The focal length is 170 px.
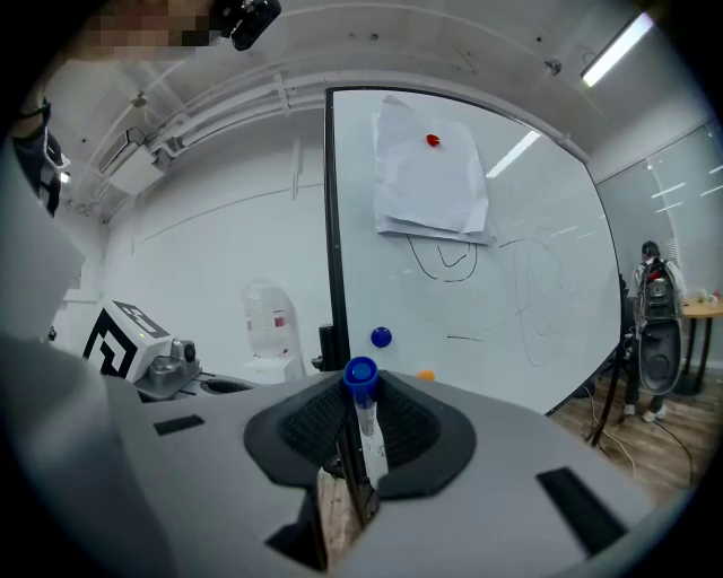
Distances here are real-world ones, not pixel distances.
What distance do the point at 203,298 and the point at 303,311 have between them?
0.979m

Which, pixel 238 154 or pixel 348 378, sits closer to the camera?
pixel 348 378

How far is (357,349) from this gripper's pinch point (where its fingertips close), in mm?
137

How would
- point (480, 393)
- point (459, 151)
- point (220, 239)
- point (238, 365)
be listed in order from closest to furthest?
point (480, 393) → point (459, 151) → point (238, 365) → point (220, 239)

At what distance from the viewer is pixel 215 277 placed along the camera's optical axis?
121.8cm

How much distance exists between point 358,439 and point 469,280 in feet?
1.056

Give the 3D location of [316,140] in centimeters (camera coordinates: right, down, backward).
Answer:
(-46.1, -147.7, -136.0)

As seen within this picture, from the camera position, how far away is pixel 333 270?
0.808 feet

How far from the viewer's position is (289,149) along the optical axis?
134.7 centimetres

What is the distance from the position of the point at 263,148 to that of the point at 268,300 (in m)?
1.660

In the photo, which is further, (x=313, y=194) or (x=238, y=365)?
(x=313, y=194)

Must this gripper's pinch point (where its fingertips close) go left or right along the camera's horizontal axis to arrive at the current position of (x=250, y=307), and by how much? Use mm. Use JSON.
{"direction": "left", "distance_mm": 711}

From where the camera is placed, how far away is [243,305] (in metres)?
0.974

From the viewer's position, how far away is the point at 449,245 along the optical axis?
10.08 inches

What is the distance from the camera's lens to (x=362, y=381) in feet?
0.301

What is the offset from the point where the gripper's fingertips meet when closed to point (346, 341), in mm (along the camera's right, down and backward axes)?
(-17, 25, -133)

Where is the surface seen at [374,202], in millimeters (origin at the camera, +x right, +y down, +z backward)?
(18, -136, -255)

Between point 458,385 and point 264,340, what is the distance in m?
1.096

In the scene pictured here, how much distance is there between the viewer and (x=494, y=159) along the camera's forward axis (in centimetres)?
27.7

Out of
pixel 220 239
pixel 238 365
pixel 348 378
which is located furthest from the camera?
pixel 220 239

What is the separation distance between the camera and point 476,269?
0.255 meters

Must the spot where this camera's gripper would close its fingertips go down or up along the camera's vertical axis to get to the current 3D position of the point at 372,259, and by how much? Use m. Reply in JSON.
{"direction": "up", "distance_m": 0.095}

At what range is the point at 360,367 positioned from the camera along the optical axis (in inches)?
3.77

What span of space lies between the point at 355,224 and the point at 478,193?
0.235 meters

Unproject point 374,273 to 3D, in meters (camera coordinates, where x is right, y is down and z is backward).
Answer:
(0.017, -0.020, -0.248)

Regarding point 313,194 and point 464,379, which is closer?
point 464,379

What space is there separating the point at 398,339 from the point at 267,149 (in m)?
2.155
